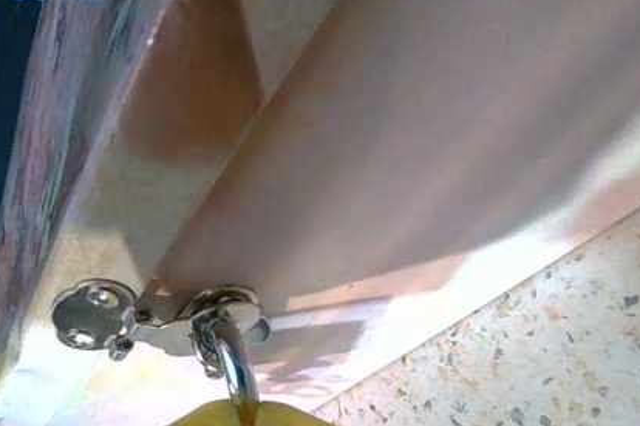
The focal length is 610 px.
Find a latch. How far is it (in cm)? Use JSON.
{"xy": [101, 314], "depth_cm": 9.6}
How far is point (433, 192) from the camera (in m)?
0.084
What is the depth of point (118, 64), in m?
0.065
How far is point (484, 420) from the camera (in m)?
0.118
